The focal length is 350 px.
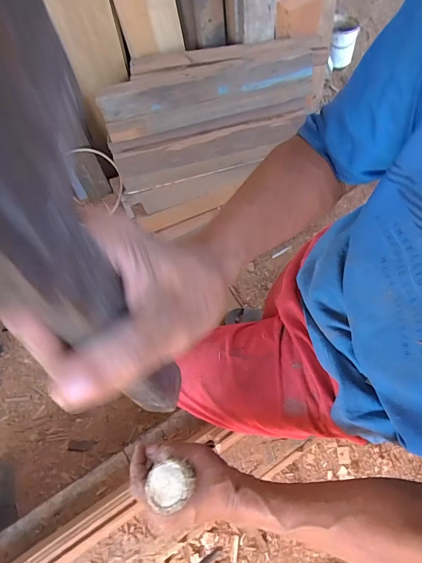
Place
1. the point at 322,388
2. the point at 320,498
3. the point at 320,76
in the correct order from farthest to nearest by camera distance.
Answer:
the point at 320,76
the point at 322,388
the point at 320,498

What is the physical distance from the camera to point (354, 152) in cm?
28.9

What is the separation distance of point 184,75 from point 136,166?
0.315 metres

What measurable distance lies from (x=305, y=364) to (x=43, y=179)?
1.429m

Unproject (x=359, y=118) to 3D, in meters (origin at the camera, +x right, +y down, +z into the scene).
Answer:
(0.126, -0.138, 0.278)

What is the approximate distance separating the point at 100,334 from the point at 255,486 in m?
0.317

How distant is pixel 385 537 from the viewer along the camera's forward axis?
0.317 m

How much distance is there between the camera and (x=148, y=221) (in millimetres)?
1251

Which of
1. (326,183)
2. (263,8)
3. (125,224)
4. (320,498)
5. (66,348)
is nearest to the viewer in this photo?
(66,348)

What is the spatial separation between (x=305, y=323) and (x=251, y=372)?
0.101 meters

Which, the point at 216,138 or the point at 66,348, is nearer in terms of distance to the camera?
the point at 66,348

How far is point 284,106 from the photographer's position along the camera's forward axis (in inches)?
44.42

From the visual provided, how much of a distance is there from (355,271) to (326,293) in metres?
0.070

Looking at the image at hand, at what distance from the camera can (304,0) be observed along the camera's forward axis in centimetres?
124.8

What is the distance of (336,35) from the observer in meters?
1.740

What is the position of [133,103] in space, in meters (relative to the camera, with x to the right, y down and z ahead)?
(-0.223, -0.528, 1.043)

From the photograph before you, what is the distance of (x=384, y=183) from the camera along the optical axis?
294mm

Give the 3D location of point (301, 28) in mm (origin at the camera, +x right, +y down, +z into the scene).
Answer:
(361, -1002, 1323)

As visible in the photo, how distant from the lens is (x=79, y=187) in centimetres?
144.9

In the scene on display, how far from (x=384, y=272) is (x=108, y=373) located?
0.291 metres

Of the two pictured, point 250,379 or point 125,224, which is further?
point 250,379

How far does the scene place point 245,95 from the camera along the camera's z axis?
42.97 inches

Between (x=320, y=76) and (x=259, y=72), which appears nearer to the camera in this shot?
(x=259, y=72)
